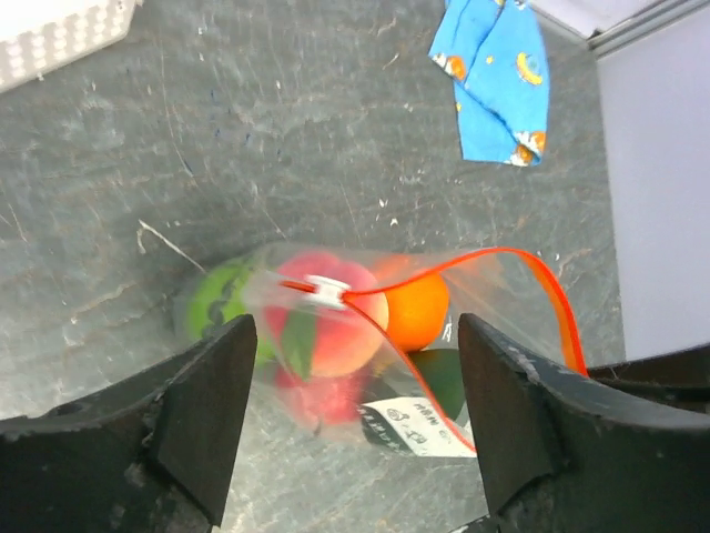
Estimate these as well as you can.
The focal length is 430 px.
The camera sees the spot at (x=273, y=20) at a depth of 42.1 centimeters.
Between the spot at (x=403, y=187) and the spot at (x=531, y=207), the lens is nearest to the spot at (x=403, y=187).
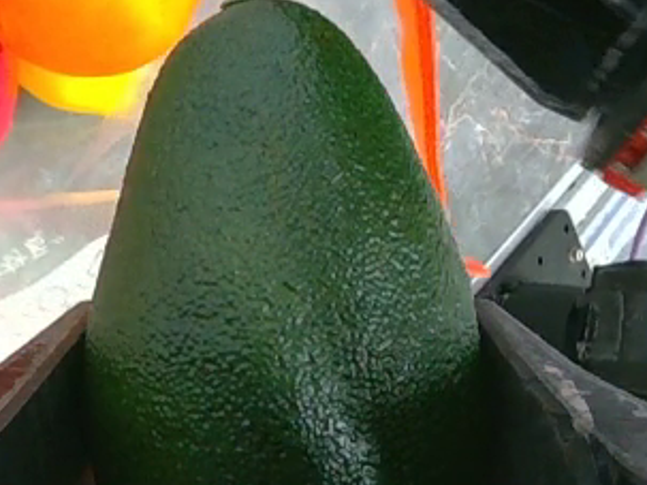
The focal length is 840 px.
The camera sees the spot at (x=30, y=229) at a depth of 35.1 centimeters.
Between the spot at (x=310, y=56) and the spot at (x=515, y=39), the lens is nearest to the spot at (x=310, y=56).
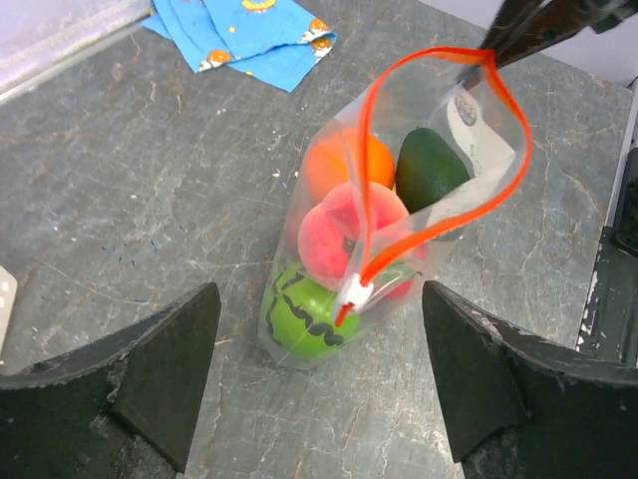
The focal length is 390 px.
The camera sees the spot at (x=496, y=223) at a depth of 46.1 centimeters.
Between the spot at (x=335, y=400) and the spot at (x=58, y=450), the lens is nearest to the spot at (x=58, y=450).
